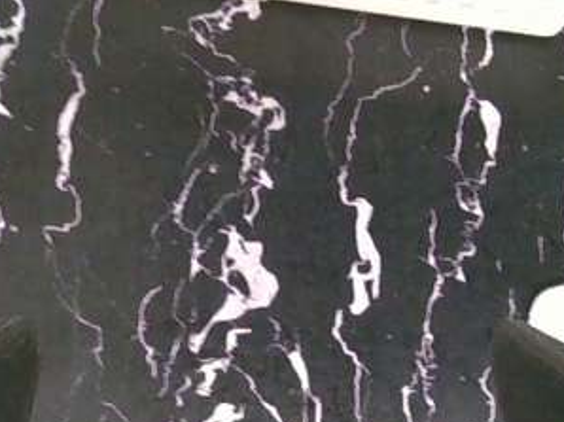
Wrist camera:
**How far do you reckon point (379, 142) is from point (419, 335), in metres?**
About 0.090 metres.

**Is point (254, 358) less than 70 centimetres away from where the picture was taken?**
Yep.

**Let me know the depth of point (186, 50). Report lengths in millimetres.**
About 361 millimetres.

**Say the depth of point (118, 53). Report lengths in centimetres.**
About 36.3 centimetres.

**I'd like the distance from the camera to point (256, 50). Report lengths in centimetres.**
About 35.8 centimetres.

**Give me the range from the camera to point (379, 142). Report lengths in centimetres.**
About 34.5 centimetres.

